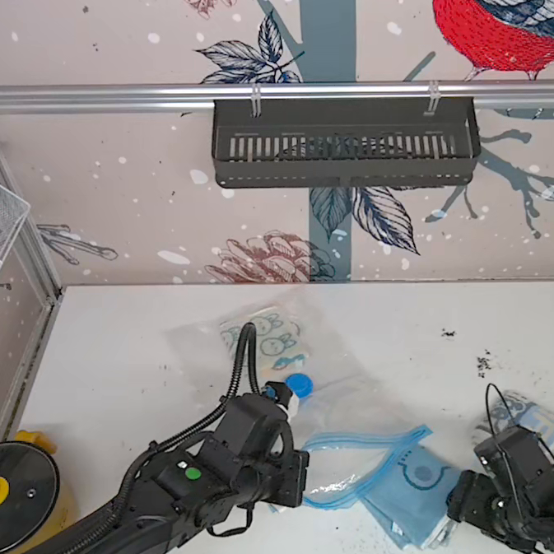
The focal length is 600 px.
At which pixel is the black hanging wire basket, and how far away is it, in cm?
(257, 142), 95.4 cm
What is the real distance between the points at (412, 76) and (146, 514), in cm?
77.5
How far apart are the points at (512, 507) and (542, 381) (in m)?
0.448
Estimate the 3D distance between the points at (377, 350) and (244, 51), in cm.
55.0
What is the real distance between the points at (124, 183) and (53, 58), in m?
0.236
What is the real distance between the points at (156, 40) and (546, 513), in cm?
83.9
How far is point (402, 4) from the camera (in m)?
0.877
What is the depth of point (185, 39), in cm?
90.4
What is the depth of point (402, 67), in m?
0.938
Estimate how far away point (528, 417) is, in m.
0.987
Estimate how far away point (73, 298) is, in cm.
122.2
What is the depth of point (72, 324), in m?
1.198
